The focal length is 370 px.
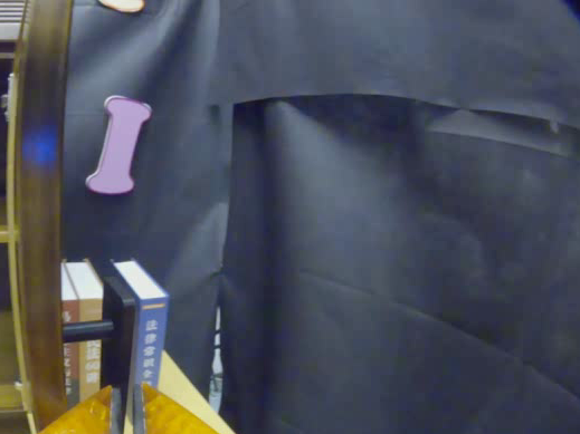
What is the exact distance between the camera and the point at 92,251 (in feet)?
3.248

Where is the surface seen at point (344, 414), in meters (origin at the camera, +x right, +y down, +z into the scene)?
(0.165, 0.452, 0.670)

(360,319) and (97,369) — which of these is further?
(360,319)

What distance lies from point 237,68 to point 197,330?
1.007 meters

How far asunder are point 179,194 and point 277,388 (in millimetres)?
727

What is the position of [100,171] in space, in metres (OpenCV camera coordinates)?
(-0.550, -0.166, 0.951)

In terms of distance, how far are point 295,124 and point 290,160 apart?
90 millimetres

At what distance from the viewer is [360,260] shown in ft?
2.248

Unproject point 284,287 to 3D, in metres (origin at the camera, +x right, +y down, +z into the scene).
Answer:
(-0.008, 0.177, 0.809)

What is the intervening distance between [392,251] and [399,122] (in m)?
0.254

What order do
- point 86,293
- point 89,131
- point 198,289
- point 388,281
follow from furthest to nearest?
point 198,289, point 89,131, point 388,281, point 86,293

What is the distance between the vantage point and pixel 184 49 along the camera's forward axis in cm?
105.3

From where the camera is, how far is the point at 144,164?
1041mm

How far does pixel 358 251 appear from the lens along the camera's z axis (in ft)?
2.263

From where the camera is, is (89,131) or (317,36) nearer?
(317,36)

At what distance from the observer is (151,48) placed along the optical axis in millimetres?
971

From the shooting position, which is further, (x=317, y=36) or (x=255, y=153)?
(x=255, y=153)

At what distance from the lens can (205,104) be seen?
1.108 m

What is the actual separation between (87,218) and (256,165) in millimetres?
540

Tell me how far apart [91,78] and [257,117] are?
50.6cm

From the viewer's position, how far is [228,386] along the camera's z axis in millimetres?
1043

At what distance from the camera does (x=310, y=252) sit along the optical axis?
759 mm

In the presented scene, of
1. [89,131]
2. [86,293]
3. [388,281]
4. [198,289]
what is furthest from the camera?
[198,289]
